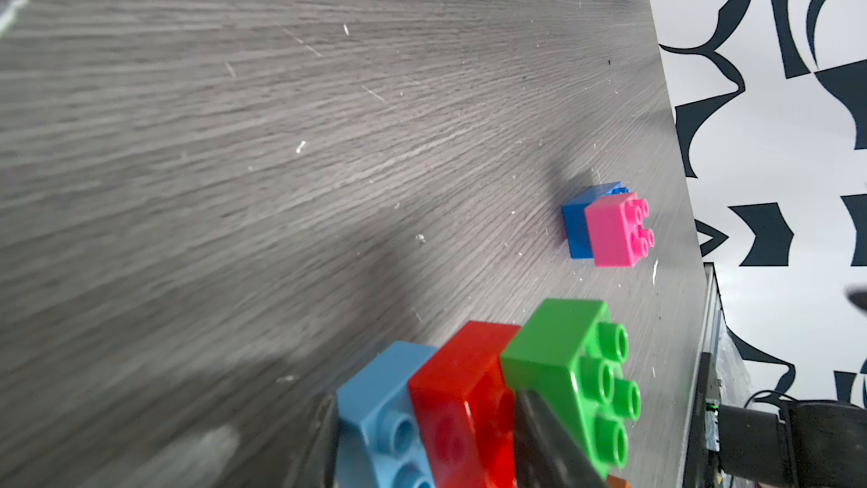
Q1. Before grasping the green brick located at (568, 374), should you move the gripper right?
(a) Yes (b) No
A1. (a) Yes

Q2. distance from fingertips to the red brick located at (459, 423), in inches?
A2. 0.6 inches

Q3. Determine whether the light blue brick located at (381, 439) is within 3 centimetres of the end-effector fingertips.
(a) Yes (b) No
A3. (a) Yes

